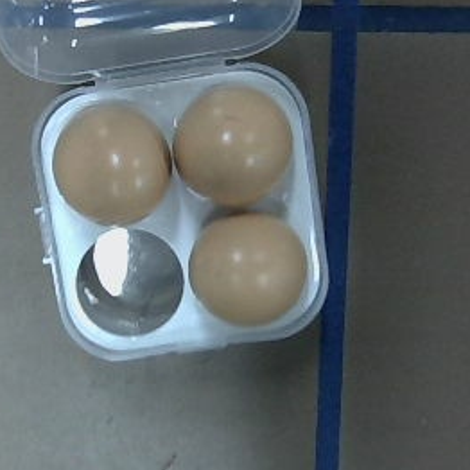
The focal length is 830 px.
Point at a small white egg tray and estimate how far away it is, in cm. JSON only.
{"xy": [162, 97], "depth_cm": 30.2}
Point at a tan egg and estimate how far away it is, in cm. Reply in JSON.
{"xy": [110, 155], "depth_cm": 28.1}
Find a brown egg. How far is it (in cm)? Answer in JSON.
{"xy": [246, 262], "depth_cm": 28.6}
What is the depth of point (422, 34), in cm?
32.9
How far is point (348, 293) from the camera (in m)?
0.345
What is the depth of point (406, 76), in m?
0.332
